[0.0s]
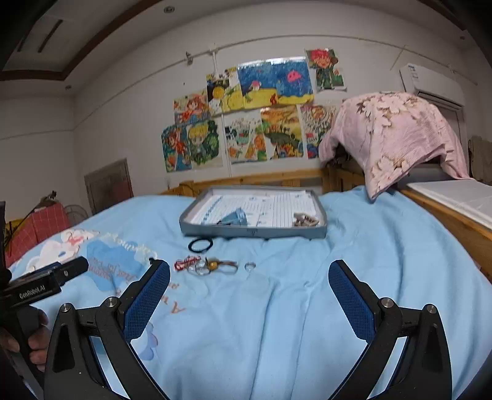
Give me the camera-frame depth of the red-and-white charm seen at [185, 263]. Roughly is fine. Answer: 36 cm
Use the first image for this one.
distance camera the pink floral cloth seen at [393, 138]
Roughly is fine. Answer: 39 cm
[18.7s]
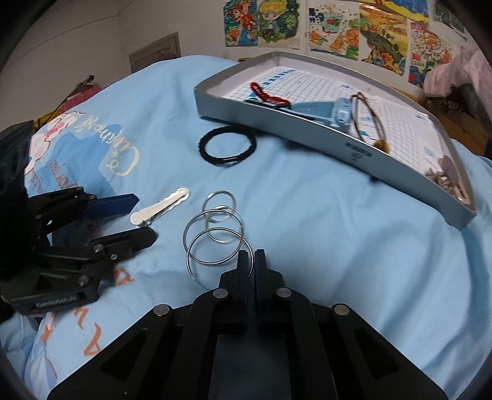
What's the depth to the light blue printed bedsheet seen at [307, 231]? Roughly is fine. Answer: 12 cm
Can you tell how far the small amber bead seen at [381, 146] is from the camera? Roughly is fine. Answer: 13 cm
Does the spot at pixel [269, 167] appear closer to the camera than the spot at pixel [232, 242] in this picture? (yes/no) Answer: no
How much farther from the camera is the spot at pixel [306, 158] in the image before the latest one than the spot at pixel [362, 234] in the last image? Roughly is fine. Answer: 109 cm
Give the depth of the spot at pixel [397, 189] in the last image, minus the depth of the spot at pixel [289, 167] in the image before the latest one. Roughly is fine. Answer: -112 cm
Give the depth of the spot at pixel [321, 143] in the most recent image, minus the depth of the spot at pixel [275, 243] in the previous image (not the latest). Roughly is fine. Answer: -24 cm
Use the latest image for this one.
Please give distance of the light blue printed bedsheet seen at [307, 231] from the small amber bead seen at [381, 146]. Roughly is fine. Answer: 11 cm
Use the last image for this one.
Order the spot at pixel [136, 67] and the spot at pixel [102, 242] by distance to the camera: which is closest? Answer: the spot at pixel [102, 242]
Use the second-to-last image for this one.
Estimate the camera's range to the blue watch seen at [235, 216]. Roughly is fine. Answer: 45 cm
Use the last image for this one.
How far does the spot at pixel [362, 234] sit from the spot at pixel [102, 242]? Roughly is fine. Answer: 18 cm
